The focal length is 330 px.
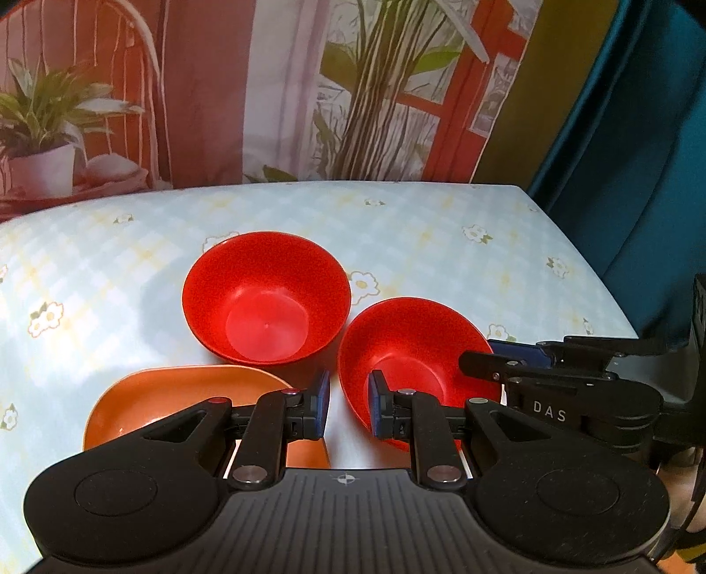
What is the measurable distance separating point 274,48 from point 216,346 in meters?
0.359

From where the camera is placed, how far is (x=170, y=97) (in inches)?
12.84

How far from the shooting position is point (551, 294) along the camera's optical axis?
0.364 meters

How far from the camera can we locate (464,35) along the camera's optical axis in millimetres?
329

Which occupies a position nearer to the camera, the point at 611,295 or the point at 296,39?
the point at 296,39

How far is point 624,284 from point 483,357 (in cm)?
40.8

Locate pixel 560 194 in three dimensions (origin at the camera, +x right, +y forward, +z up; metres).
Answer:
(0.446, 0.556, 0.218)

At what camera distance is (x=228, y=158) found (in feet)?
1.414

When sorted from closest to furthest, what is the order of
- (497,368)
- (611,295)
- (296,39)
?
(497,368), (296,39), (611,295)

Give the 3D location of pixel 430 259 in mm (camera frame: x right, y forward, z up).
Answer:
(94, 359, 44)

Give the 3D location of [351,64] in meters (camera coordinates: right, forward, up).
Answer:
(0.007, 0.354, 0.308)

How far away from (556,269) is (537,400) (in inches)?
13.25

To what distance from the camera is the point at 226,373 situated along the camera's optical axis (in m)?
0.184

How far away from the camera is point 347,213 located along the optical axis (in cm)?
38.7

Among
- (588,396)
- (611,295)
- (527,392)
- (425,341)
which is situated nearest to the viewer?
(588,396)

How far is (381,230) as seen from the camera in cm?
37.7

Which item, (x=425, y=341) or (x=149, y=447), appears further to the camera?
(x=425, y=341)

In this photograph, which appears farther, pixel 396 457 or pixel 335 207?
pixel 335 207

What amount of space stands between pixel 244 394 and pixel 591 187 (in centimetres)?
63.0

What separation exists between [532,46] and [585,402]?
56.0 cm

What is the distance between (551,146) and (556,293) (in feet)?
1.456

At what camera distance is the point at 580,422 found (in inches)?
4.81

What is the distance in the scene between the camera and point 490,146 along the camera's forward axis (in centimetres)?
50.2
